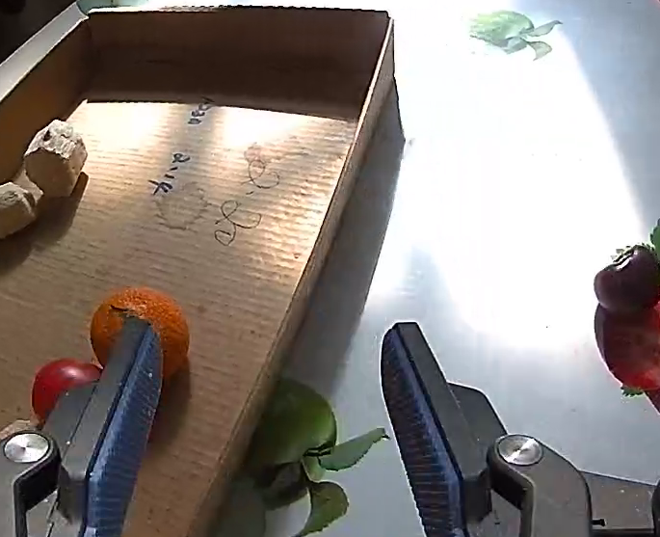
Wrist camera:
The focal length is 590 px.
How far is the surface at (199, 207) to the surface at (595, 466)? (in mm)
approximately 195 mm
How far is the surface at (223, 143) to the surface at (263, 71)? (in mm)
approximately 57 mm
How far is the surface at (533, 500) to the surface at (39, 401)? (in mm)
approximately 170 mm
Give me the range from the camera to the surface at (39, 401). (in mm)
approximately 185 mm
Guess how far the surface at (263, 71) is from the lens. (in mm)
approximately 314 mm
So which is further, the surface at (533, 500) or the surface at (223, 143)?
the surface at (223, 143)
